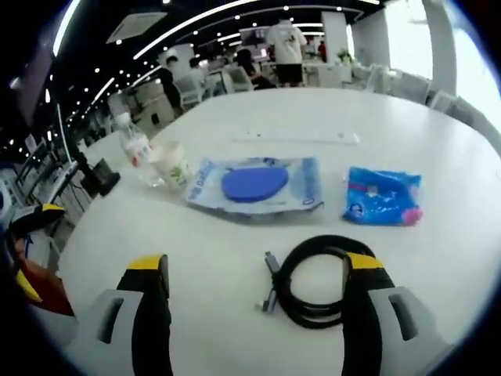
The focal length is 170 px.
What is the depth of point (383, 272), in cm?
6.3
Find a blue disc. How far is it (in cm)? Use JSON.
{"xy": [256, 184], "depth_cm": 24.4}
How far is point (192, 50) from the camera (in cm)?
342.4
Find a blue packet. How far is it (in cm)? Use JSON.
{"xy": [380, 196], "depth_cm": 17.9}
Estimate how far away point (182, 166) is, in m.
0.273
